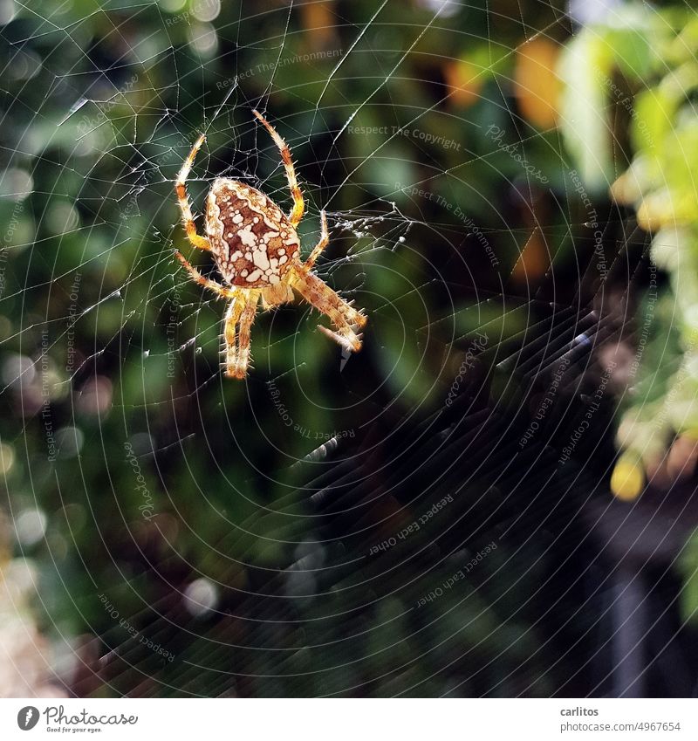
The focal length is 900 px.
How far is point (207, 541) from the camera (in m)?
0.09
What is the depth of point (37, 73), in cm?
7.8
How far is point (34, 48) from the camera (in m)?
0.08
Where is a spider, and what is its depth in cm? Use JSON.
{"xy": [261, 257], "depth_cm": 8.4}
